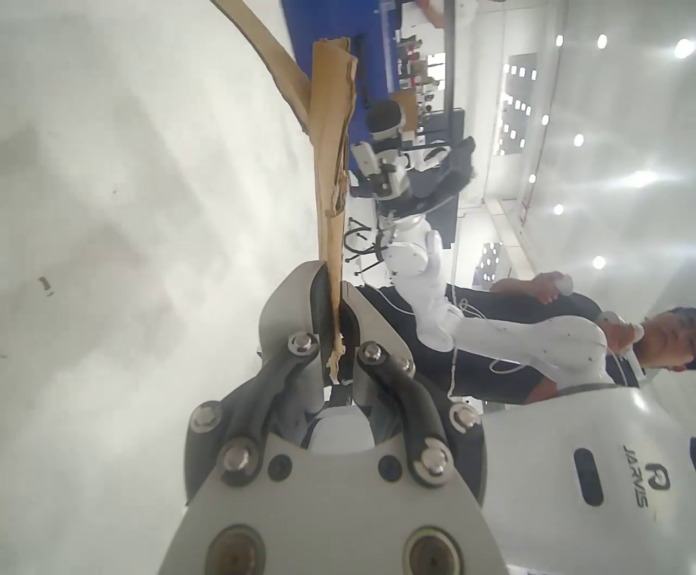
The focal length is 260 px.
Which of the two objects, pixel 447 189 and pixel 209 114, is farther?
pixel 447 189

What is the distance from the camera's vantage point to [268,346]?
95mm

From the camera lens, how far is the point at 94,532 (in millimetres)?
150

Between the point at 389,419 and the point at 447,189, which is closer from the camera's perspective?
the point at 389,419

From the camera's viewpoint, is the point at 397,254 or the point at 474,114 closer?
the point at 397,254

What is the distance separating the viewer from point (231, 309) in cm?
29.6

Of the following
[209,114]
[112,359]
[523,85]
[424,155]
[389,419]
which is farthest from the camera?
[523,85]

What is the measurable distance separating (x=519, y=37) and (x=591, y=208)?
3767 millimetres

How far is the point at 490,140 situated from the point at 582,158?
202.2 centimetres

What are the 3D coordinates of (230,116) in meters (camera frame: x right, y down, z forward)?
(-0.126, -0.199, 0.294)

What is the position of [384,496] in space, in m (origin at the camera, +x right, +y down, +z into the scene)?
(0.010, 0.045, 0.054)

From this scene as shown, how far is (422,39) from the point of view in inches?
164.19

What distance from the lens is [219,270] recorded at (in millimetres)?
279

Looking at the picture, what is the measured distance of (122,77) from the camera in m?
0.178

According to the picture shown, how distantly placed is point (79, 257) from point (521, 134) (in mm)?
7911

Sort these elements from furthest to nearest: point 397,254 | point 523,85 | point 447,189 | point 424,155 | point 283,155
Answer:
point 523,85 → point 424,155 → point 397,254 → point 283,155 → point 447,189

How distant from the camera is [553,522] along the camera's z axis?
30.4 cm

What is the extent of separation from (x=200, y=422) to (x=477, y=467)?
0.073 m

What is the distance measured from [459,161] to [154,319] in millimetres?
394

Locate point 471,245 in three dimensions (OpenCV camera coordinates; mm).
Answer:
(3475, -1089, 6686)

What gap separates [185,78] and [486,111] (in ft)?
24.738

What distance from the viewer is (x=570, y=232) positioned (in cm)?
509.0

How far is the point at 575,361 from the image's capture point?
1.504 feet
